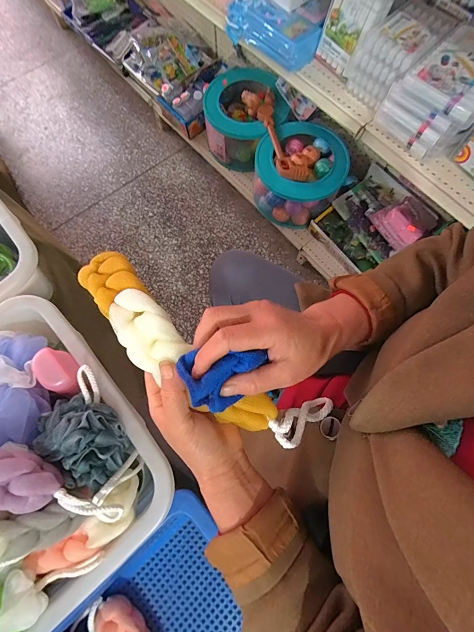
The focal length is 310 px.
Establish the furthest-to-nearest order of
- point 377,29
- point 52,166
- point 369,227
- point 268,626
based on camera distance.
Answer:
point 52,166 → point 369,227 → point 377,29 → point 268,626

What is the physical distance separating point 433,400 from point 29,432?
444 millimetres

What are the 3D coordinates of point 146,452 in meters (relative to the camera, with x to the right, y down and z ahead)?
(-0.123, 0.185, 0.420)

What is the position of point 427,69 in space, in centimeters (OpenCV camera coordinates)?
(34.0, -44.0, 55.5)

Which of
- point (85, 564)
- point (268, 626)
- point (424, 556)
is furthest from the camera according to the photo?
point (85, 564)

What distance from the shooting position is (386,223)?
0.95 metres

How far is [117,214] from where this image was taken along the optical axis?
1277mm

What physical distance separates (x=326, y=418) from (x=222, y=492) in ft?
0.43

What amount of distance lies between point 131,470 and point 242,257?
417 mm

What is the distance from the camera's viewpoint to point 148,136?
1.39 meters

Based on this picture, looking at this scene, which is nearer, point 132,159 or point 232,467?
point 232,467

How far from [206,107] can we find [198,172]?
1.004ft

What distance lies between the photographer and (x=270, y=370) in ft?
0.86

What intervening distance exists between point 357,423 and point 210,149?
1.18 metres

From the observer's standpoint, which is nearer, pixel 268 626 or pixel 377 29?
pixel 268 626

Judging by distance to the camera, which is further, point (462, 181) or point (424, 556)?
point (462, 181)

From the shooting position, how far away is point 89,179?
1.33m

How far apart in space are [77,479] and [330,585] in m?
0.30

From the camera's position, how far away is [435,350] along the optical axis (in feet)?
0.73

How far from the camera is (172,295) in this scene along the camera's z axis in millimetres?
1161

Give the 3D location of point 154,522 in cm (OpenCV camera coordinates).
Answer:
(-10.6, 26.7, 40.2)

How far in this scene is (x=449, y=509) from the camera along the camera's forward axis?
16.8cm

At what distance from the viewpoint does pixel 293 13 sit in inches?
26.43
